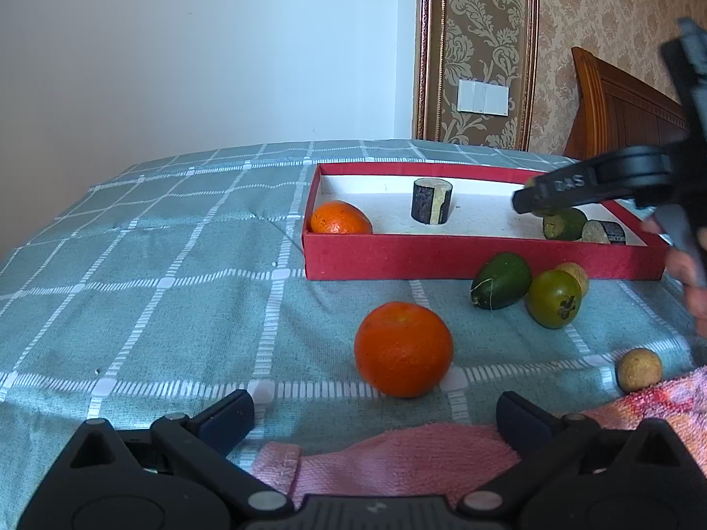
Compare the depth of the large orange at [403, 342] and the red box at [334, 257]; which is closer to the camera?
the large orange
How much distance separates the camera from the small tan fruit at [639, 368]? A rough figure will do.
6 inches
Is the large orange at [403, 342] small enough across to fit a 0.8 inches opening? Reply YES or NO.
NO
